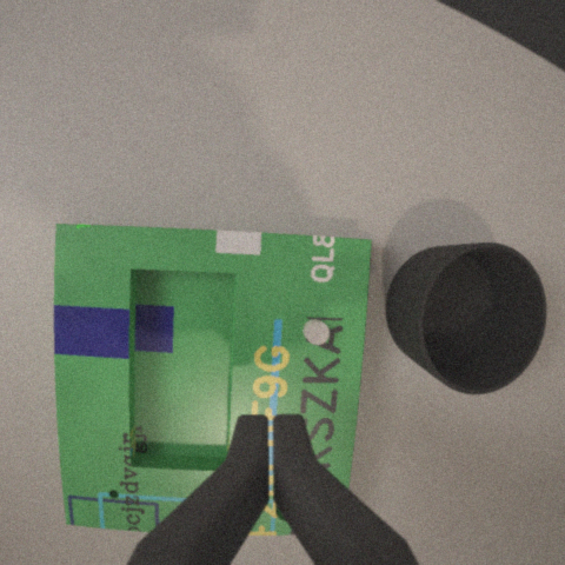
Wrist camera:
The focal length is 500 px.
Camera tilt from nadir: 9 deg
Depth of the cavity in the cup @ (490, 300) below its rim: 4 cm
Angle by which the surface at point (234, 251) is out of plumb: 90 deg
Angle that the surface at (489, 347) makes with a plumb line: 3 deg
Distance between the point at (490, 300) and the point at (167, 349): 15 cm
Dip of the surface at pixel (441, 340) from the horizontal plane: 0 deg
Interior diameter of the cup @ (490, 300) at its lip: 6 cm
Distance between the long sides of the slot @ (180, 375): 4 cm
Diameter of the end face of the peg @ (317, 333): 1 cm
